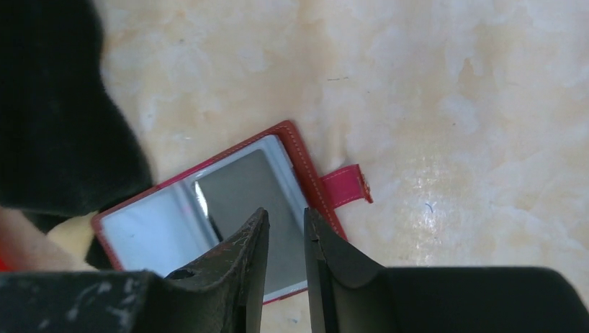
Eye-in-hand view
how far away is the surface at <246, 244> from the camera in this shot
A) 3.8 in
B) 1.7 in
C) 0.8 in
A
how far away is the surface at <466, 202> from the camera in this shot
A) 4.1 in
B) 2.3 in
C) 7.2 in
C
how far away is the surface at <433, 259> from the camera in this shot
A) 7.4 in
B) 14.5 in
A
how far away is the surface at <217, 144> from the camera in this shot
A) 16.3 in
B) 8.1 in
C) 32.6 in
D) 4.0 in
B
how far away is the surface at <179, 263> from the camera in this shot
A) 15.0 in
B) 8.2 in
B
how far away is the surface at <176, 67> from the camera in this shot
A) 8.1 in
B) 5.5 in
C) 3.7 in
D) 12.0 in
A
